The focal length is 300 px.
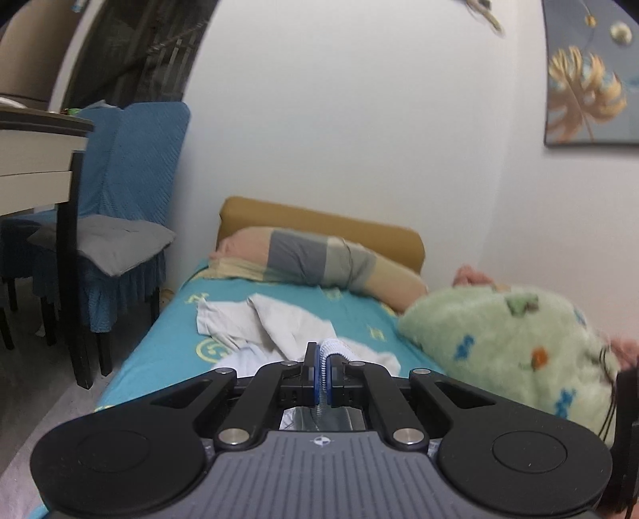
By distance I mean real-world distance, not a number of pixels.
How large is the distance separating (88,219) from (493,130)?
1.793m

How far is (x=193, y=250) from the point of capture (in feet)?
4.015

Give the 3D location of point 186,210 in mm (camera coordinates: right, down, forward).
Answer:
(-590, -294, 1175)

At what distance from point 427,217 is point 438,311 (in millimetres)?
802

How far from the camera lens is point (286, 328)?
45.7cm

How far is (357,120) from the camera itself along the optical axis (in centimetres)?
112.6

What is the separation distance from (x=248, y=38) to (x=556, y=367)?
1.532 meters

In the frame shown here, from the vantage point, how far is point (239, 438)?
0.058 metres

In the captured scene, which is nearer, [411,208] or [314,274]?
[314,274]

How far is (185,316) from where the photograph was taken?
52.6cm

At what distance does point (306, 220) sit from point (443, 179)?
65.5 cm

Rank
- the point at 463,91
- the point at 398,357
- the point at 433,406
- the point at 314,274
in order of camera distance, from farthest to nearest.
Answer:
the point at 463,91 > the point at 314,274 > the point at 398,357 > the point at 433,406

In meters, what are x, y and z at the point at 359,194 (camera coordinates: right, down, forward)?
(0.154, -0.355, 1.218)

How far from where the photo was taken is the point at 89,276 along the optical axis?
0.635 m

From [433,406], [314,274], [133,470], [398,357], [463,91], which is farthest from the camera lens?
[463,91]

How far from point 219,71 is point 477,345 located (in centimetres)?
136.7

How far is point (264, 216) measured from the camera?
1.079 metres

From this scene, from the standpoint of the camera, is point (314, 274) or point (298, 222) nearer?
point (314, 274)

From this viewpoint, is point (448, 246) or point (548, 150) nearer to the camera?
point (548, 150)

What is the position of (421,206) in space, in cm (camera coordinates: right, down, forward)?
(43.8, -32.0, 125.3)

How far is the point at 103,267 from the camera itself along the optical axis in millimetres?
613

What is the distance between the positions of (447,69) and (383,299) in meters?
1.145

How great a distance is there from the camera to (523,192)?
105.1 cm
